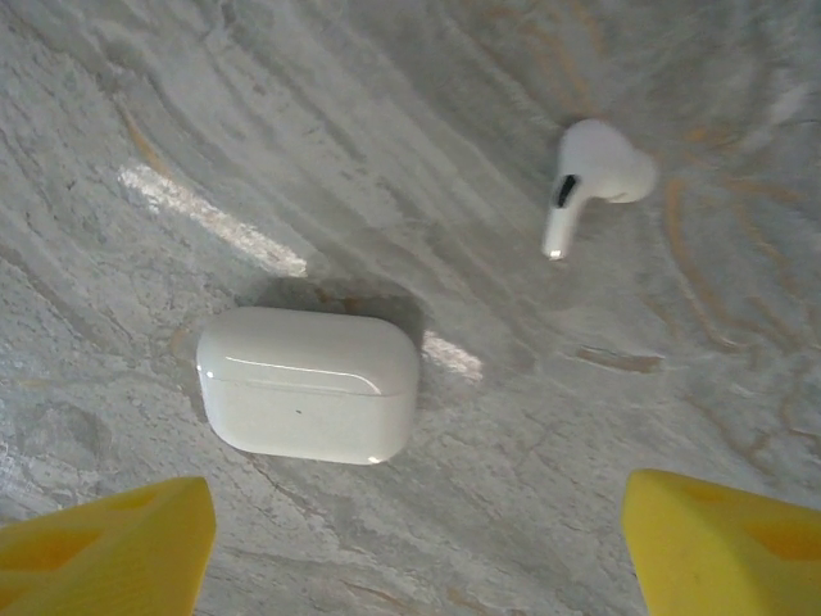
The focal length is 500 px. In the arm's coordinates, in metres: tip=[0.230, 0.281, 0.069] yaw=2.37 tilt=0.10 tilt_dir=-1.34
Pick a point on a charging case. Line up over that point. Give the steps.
Charging case: at (308, 383)
Where the gripper would land: (434, 355)
Offset right in the image ≈ -0.031 m
Offset up in the image ≈ 0.002 m
Image right, in the arm's axes = (cos(yaw), sin(yaw)) = (cos(2.37), sin(2.37)) = (-0.717, 0.697)
Image up, in the arm's axes = (-sin(yaw), cos(yaw)) = (-0.697, -0.717)
Move = offset right × image right + offset up × image up = -0.031 × (-0.717, 0.697) + 0.002 × (-0.697, -0.717) = (0.021, -0.023) m
New position = tip + move = (0.230, 0.281) + (0.021, -0.023) = (0.251, 0.258) m
Length of the move = √(0.021² + (-0.023)²) = 0.031 m
Lined up to begin with (within 0.02 m)? 0.031 ≥ 0.02, so no
